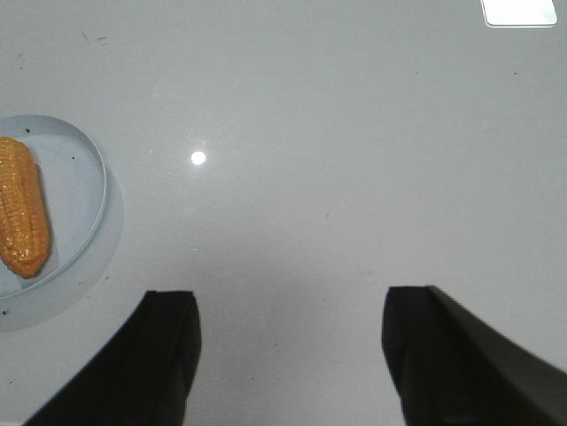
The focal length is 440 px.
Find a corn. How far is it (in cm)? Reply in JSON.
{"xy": [24, 230], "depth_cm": 36.9}
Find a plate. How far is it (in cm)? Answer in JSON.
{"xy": [67, 159], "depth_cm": 43.0}
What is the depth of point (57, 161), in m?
0.429
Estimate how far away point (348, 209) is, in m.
0.396
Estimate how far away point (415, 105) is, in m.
0.439
